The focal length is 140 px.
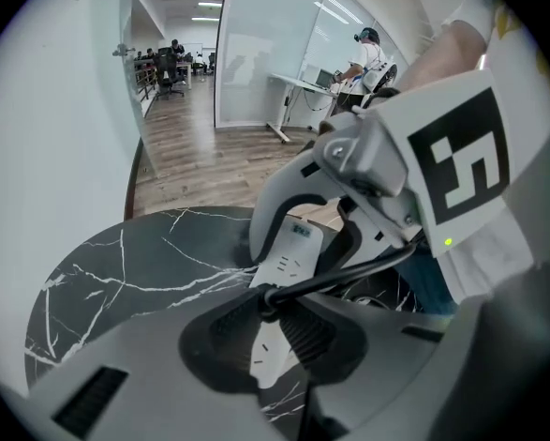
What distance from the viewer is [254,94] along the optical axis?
148.2 cm

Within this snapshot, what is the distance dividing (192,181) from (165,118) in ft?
5.407

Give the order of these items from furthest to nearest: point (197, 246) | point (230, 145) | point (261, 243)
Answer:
point (230, 145) → point (197, 246) → point (261, 243)

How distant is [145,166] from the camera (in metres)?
1.044

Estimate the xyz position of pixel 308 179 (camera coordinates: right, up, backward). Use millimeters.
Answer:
(26, 31, -104)

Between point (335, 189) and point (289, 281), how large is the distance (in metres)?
0.090

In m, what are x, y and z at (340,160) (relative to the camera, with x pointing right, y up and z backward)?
(0.043, 0.039, -0.085)

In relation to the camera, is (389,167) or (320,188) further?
(320,188)

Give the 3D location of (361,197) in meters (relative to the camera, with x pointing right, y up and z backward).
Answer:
(0.068, 0.018, -0.103)

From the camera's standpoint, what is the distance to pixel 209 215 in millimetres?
176

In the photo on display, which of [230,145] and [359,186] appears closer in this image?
[359,186]

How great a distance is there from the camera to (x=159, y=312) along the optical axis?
0.100m

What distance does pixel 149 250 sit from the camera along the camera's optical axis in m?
0.129

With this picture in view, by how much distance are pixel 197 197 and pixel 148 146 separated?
108.8 cm

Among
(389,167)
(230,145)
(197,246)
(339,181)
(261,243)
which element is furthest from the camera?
(230,145)

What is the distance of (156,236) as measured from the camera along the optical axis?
14.0 centimetres

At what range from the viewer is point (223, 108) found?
1.481 meters

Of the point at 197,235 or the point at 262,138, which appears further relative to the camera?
the point at 262,138

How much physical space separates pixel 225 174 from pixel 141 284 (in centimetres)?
128.0

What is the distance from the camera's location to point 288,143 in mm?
1857

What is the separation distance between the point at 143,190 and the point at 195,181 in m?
0.475

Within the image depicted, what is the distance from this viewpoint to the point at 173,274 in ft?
0.411

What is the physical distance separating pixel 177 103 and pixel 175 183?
2348 millimetres
